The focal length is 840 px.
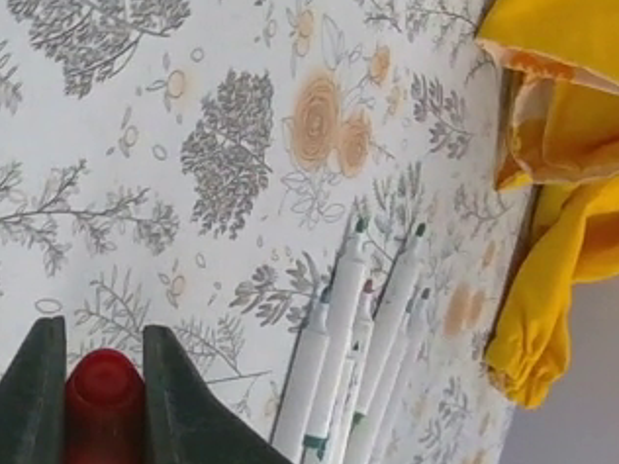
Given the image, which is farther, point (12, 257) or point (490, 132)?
point (490, 132)

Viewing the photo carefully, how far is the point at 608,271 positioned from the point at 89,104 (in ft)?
1.69

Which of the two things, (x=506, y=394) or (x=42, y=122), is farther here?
(x=506, y=394)

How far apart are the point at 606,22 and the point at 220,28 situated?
29.2 cm

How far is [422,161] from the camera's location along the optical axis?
1.538ft

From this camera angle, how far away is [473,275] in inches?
23.37

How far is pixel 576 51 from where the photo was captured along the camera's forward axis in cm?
48.7

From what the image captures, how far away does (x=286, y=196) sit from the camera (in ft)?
1.16

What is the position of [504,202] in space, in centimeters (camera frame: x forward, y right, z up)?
(61.7, 12.9, 2.0)

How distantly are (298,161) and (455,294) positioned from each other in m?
0.25

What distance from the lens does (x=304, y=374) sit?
38.9 cm

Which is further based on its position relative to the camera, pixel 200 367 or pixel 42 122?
pixel 200 367

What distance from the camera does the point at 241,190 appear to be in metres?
0.32

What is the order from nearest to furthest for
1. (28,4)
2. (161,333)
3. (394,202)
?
1. (161,333)
2. (28,4)
3. (394,202)

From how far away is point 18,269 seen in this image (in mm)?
227

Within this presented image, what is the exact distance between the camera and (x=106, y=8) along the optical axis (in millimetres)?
234

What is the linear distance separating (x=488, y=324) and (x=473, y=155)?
16.5cm

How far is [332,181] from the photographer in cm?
38.4

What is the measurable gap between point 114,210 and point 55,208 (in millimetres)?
27

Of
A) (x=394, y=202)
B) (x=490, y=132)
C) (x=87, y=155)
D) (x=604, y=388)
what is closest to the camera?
(x=87, y=155)

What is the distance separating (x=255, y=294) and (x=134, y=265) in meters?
0.08

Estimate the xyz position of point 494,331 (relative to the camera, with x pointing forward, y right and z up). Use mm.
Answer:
(670, 133, -75)

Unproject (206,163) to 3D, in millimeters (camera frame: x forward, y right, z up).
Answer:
(296, -37, 24)
